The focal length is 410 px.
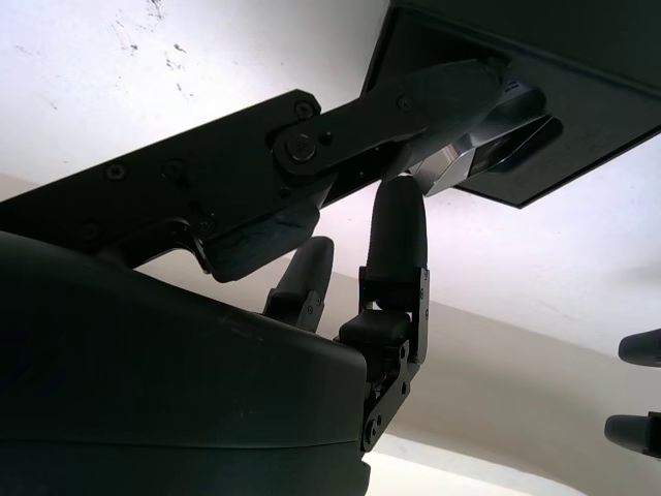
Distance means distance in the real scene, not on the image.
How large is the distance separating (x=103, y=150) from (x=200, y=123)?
0.182 m

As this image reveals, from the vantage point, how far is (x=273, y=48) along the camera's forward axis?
0.620 ft

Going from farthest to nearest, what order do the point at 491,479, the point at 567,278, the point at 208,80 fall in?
1. the point at 491,479
2. the point at 567,278
3. the point at 208,80

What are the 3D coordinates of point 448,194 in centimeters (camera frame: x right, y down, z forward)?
(7.5, -3.7, 27.9)

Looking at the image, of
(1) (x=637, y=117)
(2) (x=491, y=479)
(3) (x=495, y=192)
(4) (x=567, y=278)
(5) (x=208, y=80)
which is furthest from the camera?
(2) (x=491, y=479)

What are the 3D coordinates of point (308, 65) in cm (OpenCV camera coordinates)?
(-1.5, -8.8, 19.4)

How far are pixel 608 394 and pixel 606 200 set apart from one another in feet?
2.521

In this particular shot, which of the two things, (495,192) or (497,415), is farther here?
(497,415)

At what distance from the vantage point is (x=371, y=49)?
172mm

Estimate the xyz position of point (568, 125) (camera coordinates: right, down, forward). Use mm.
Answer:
(73, -39, 129)

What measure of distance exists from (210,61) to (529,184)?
170 millimetres

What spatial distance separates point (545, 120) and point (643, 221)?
166 millimetres

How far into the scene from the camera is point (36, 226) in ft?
0.216

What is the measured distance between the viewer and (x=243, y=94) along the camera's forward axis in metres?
0.234

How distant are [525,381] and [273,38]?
0.841 meters

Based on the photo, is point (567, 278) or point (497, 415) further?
point (497, 415)

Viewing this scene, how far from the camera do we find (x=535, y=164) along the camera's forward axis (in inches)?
5.98

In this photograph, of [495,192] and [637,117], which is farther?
[495,192]

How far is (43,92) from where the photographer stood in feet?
1.029

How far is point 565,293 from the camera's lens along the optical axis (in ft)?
1.402

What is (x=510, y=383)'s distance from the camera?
0.823 meters

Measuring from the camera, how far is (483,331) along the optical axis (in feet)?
2.512

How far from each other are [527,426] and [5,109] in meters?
0.960
